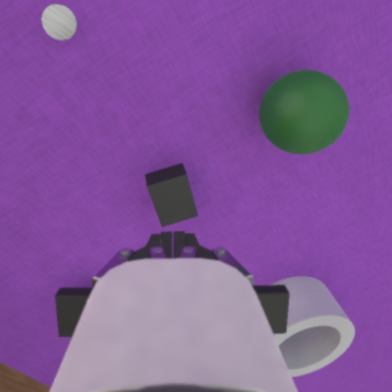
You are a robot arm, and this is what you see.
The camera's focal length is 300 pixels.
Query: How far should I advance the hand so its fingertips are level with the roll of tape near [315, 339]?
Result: about 0.144 m
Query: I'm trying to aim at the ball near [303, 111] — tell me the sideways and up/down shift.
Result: 0.078 m to the right, 0.072 m up
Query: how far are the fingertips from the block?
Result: about 0.067 m
